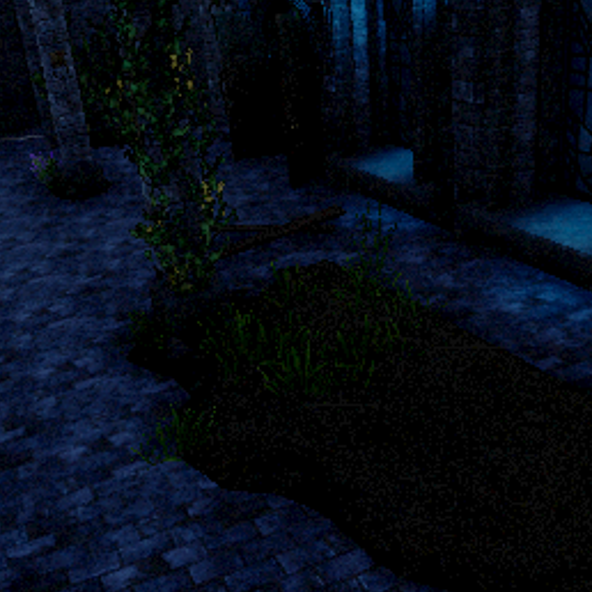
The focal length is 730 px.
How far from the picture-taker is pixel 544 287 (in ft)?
26.8

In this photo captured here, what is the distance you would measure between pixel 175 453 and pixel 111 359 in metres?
1.84

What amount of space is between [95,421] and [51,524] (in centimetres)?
129

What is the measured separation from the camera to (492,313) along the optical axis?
7780 mm

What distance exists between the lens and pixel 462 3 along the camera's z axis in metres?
8.21

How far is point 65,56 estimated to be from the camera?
11.6 m

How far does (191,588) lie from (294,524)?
87 cm

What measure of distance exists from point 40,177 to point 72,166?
1.58 m

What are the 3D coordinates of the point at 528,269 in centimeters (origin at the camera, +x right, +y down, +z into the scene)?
(238, -31, 859)

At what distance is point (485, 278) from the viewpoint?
8.47 metres

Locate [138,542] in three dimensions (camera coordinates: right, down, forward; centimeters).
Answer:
(-114, 174, 514)

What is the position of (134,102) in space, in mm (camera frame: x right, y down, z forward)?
(-1509, -1784, 6502)

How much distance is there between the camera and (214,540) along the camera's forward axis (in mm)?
5146

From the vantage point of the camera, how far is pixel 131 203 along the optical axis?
1204 cm

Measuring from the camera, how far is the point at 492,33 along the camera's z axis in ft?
25.2

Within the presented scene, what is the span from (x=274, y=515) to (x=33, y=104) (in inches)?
652

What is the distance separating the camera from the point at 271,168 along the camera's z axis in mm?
12968
